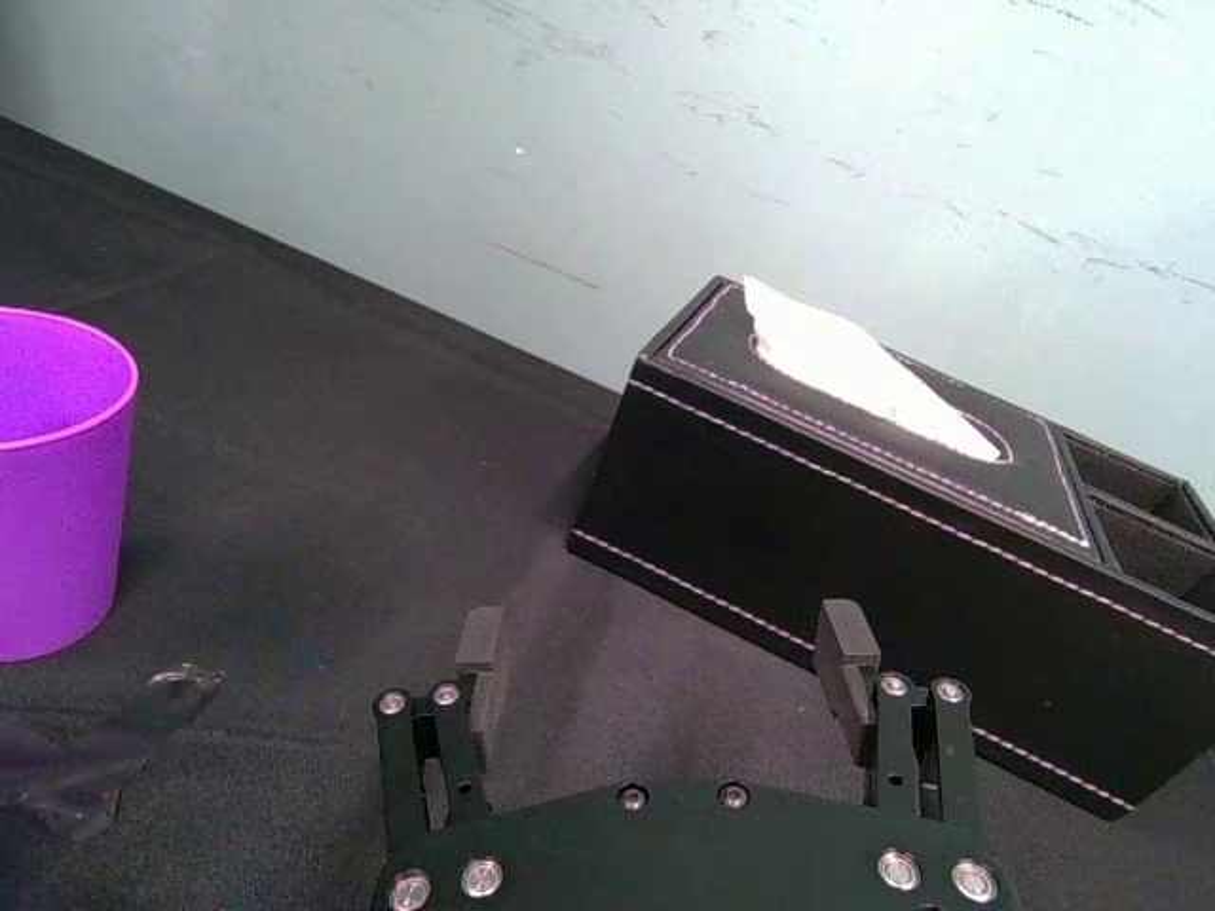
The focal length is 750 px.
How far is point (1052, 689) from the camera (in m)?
0.265
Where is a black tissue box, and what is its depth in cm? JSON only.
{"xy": [1045, 577], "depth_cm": 24.7}
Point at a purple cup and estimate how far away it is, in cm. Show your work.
Pixel: (69, 380)
Endpoints: (69, 319), (69, 644)
Size in pixels = 644 - 319 = 325 px
Real size ~ 9.1 cm
Distance from the camera = focal length * real size / size in pixels = 750 * 9.1 / 325 = 21.0 cm
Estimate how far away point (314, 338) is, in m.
0.387
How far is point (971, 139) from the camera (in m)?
0.538
